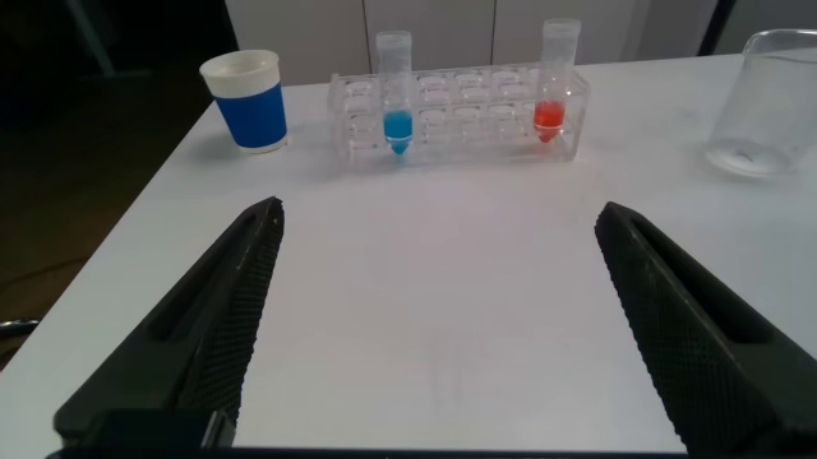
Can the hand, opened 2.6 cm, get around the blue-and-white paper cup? No
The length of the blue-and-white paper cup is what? 10.7 cm
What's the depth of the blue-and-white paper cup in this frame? 39.3 cm
